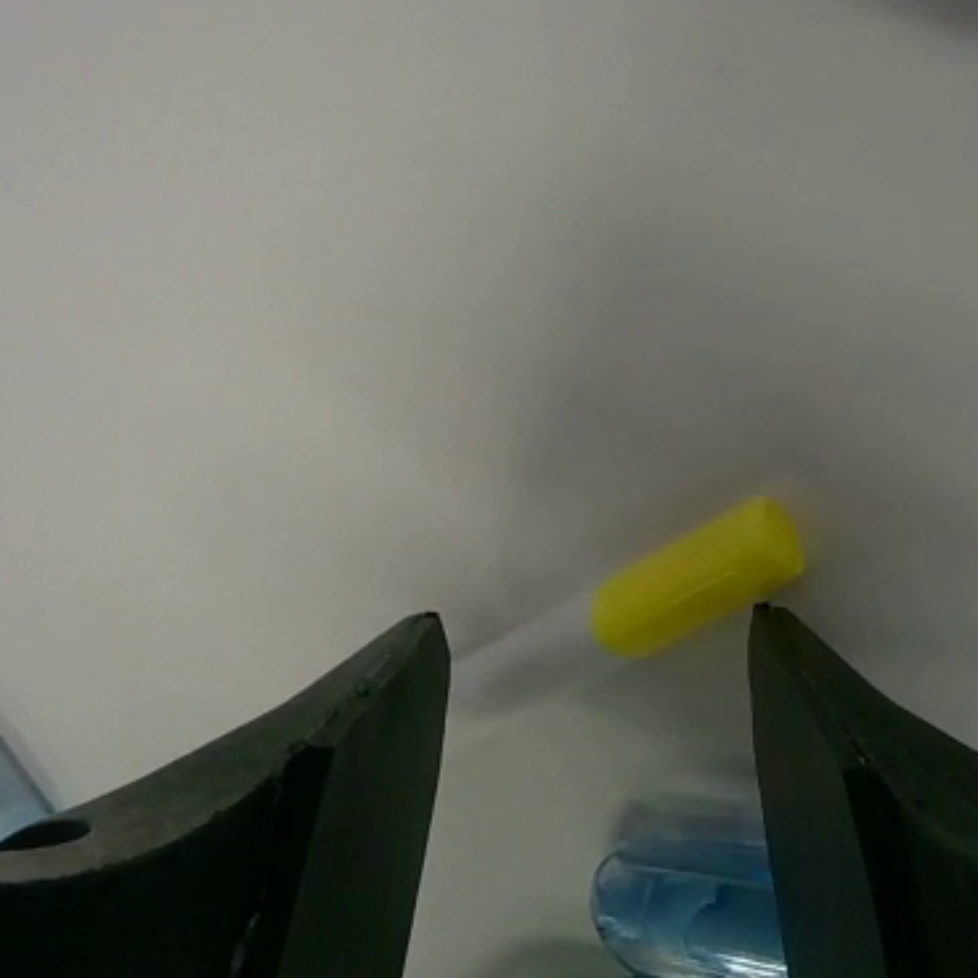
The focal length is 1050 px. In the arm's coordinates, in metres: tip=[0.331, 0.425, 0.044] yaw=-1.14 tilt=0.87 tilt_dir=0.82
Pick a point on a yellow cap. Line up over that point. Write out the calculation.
Yellow cap: pixel (743, 555)
Spot straight below the gripper: (615, 624)
Error right in the image ≈ 0.019 m
Error up in the image ≈ 0.011 m
Image right, in the arm's axes = (cos(yaw), sin(yaw)) = (cos(-1.14), sin(-1.14)) = (0.418, -0.909)
Image up, in the arm's axes = (-sin(yaw), cos(yaw)) = (0.909, 0.418)
Move = error right · image right + error up · image up = 0.019 · (0.418, -0.909) + 0.011 · (0.909, 0.418) = (0.018, -0.013) m
New position = tip + move = (0.331, 0.425) + (0.018, -0.013) = (0.349, 0.412) m
Distance to move = √(0.018² + (-0.013)²) = 0.022 m
Lined up already (within 0.02 m)? 0.022 ≥ 0.02, so no
